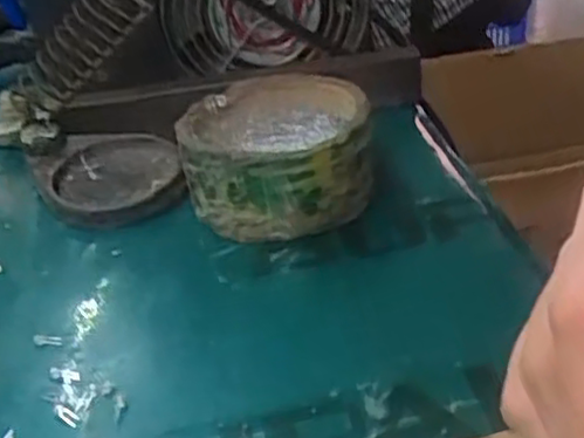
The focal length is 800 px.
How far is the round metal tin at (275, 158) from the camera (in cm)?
38.1
